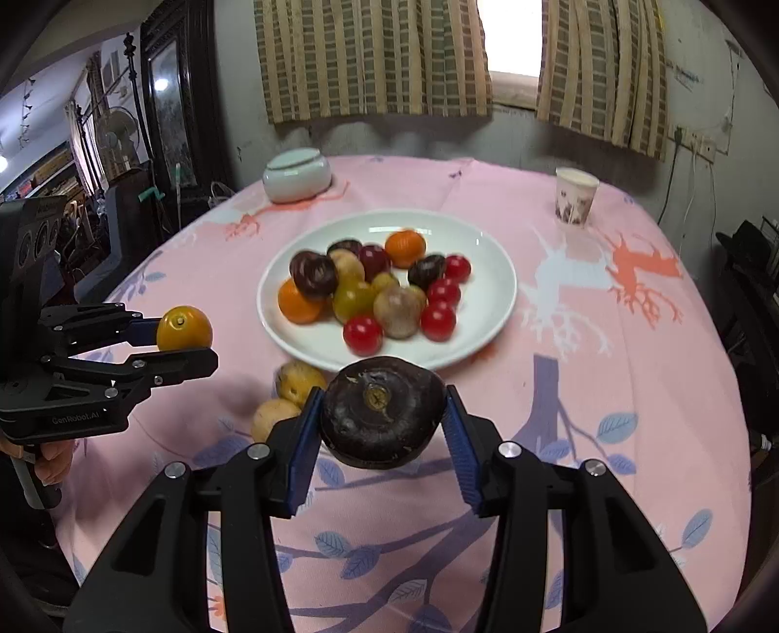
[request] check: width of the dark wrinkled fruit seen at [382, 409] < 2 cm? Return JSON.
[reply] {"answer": false}
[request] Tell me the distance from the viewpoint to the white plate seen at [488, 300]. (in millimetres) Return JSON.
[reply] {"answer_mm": 277}
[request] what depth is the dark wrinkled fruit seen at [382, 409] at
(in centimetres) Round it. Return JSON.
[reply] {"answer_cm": 10}
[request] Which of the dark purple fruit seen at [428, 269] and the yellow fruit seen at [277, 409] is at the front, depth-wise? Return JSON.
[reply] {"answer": "yellow fruit"}
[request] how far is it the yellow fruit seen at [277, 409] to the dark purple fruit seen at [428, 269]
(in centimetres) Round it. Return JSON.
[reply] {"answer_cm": 18}
